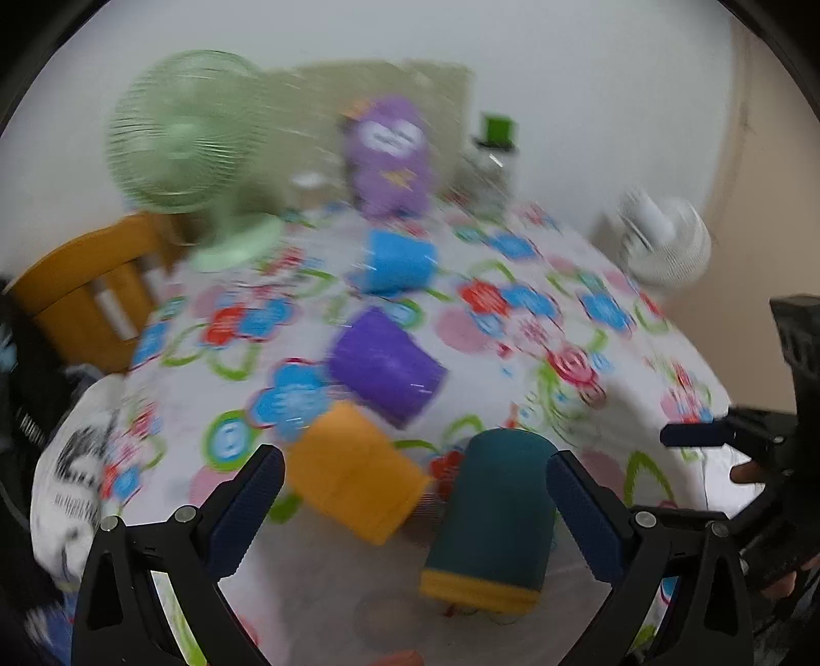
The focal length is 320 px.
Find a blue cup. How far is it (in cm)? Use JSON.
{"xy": [400, 262], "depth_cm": 30.8}
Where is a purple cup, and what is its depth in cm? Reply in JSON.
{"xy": [374, 357], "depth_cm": 20.9}
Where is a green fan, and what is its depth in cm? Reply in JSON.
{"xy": [200, 146], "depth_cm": 23.1}
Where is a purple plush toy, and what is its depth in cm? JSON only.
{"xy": [385, 146], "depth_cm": 41.4}
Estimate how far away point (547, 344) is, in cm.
30.2
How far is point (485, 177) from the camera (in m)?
0.446
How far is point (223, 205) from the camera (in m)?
0.374
